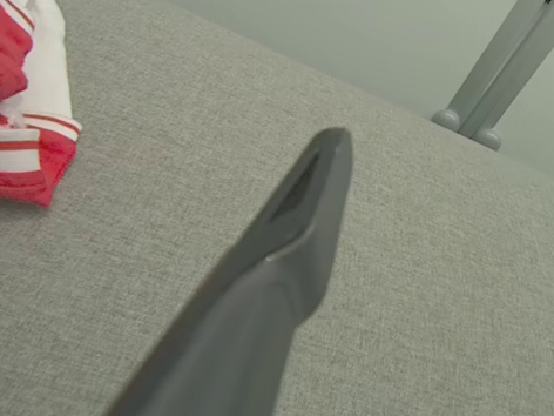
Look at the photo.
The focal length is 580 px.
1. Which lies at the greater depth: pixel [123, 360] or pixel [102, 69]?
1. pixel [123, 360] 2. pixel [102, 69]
2.
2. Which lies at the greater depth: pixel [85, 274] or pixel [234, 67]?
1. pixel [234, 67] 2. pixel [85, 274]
1.
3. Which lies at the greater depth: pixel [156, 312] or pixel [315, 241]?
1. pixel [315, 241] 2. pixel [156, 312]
2.
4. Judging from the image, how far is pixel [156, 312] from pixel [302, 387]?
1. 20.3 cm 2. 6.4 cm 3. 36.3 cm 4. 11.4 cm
2.
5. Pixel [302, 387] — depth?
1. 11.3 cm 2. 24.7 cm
2.
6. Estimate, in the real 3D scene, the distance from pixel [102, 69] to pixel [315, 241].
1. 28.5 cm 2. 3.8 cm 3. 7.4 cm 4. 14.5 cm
1.
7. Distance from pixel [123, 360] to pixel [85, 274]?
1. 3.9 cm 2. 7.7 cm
1.
